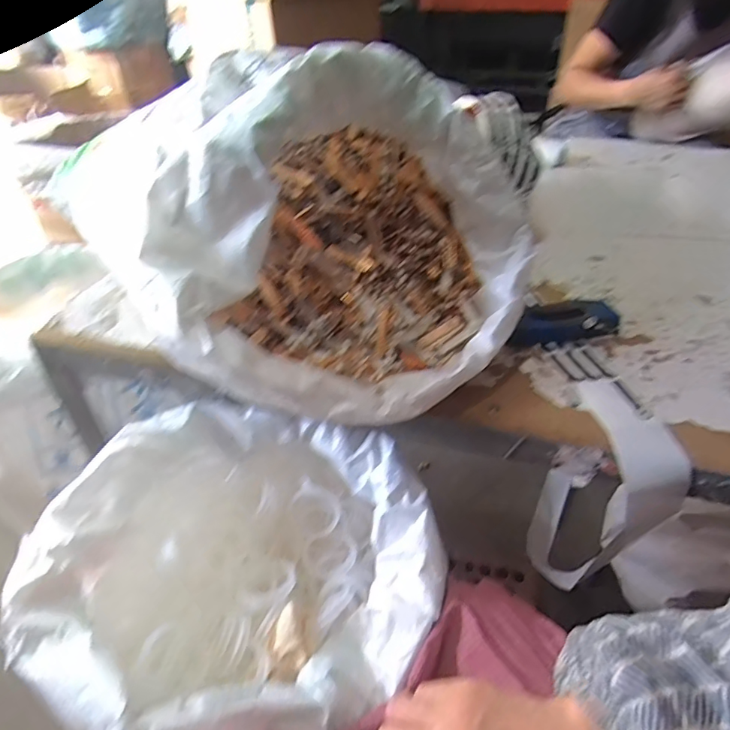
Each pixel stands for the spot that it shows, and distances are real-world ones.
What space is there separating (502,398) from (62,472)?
679 mm

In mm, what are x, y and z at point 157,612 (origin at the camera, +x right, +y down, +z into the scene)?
(-200, 239, 483)

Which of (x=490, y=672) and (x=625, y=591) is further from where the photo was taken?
(x=625, y=591)

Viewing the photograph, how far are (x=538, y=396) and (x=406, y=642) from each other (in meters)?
0.268

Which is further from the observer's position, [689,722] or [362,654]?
[362,654]

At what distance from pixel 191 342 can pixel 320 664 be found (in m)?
0.308

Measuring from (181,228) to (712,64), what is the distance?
1.203 meters

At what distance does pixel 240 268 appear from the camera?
1.426 feet

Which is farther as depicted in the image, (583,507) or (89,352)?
(583,507)

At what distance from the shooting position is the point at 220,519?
0.562m

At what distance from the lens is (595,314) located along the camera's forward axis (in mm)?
589

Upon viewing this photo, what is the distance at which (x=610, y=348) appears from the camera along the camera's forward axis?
1.881ft

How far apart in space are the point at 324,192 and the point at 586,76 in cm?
120.5

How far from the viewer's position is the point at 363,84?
477 millimetres

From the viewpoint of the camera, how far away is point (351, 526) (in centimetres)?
58.0

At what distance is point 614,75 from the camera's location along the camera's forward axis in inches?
52.90

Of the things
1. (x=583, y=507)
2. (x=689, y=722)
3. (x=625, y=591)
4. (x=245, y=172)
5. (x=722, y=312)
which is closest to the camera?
(x=689, y=722)

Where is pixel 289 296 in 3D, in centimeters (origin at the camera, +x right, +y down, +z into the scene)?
(-8.0, -7.3, 53.1)

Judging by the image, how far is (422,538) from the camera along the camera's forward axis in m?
0.504

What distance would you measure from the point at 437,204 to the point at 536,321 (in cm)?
18.1

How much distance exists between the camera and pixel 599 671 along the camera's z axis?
10.70 inches

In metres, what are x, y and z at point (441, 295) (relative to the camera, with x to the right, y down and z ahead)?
(0.089, -0.080, 0.577)

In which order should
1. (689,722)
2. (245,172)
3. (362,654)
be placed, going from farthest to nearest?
(362,654) → (245,172) → (689,722)
